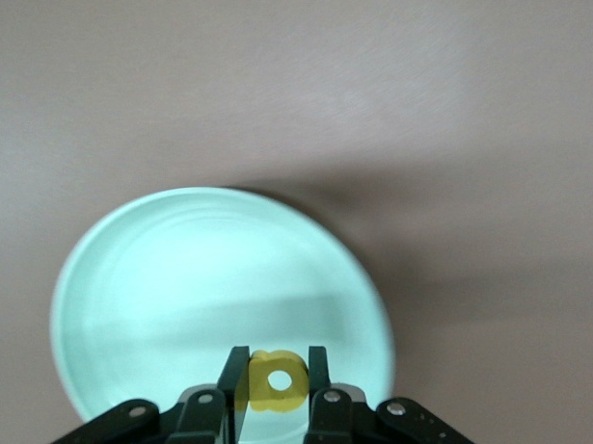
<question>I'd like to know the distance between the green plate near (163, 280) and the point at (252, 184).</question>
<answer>8.0 centimeters</answer>
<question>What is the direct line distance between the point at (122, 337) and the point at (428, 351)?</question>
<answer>18.9 centimeters</answer>
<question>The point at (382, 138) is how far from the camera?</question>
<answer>20.0 centimeters</answer>
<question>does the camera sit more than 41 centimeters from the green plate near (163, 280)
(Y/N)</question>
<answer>N</answer>
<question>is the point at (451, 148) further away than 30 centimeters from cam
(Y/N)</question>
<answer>N</answer>
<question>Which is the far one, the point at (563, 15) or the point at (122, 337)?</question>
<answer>the point at (122, 337)</answer>
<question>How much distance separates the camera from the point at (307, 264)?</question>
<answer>21.0 centimeters</answer>
